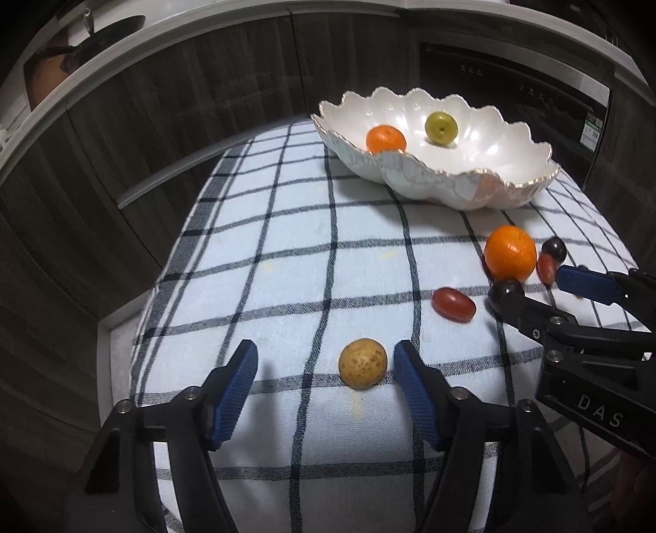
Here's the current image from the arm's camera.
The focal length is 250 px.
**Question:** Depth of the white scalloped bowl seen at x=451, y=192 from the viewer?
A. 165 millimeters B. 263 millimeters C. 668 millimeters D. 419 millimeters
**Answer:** A. 165 millimeters

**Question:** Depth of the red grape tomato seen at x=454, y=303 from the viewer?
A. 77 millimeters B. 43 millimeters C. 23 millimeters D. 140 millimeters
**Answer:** D. 140 millimeters

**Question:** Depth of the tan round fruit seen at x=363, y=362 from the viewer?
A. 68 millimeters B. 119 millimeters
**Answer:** B. 119 millimeters

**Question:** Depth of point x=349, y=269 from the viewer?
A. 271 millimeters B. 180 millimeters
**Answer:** B. 180 millimeters

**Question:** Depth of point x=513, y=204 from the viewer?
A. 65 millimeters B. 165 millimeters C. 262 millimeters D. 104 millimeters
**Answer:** B. 165 millimeters

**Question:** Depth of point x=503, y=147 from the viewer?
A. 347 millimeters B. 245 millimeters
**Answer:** B. 245 millimeters

